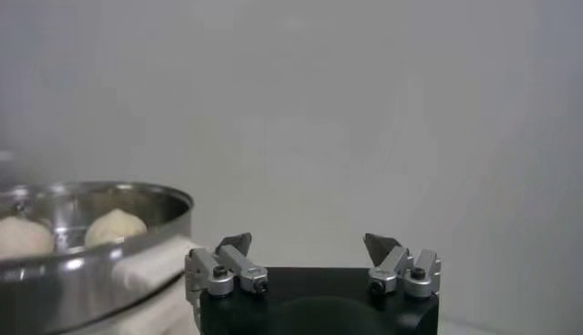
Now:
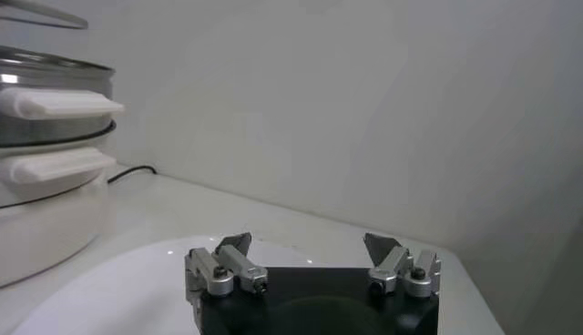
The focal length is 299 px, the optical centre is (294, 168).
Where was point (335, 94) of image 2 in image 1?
[404, 192]
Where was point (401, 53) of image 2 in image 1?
[472, 147]
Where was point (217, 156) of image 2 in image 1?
[285, 258]
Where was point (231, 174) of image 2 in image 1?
hidden
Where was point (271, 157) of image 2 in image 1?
[341, 258]
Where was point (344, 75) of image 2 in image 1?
[412, 173]
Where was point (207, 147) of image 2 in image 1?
[275, 250]
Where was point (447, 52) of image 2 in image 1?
[527, 142]
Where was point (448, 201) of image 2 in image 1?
[560, 307]
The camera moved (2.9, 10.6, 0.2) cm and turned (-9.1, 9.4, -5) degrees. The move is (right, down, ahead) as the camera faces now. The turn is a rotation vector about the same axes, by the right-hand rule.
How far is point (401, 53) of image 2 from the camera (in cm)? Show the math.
Same point in image 1: (472, 147)
Lens distortion: small
Corrected for the turn = (472, 147) rotated by (9.1, -9.4, 5) degrees = (417, 115)
Shift in y = 115 - 53 = 62 px
Pixels from centre = 115 - 168 = -53 px
Depth = (focal length * move down - pixels from centre * move ahead) / shift = (299 * 10.6 - (-53) * 0.2) / 62 = (3169.4 - (-10.6)) / 62 = 3180 / 62 = 51.3 cm
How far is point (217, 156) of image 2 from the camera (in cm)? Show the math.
Same point in image 1: (285, 258)
Lens distortion: small
Corrected for the turn = (285, 258) rotated by (9.1, -9.4, 5) degrees = (231, 206)
Shift in y = 206 - 156 = 50 px
Pixels from centre = 206 - 168 = 38 px
Depth = (focal length * move down - pixels from centre * move ahead) / shift = (299 * 10.6 - 38 * 0.2) / 50 = (3169.4 - 7.6) / 50 = 3161.8 / 50 = 63.2 cm
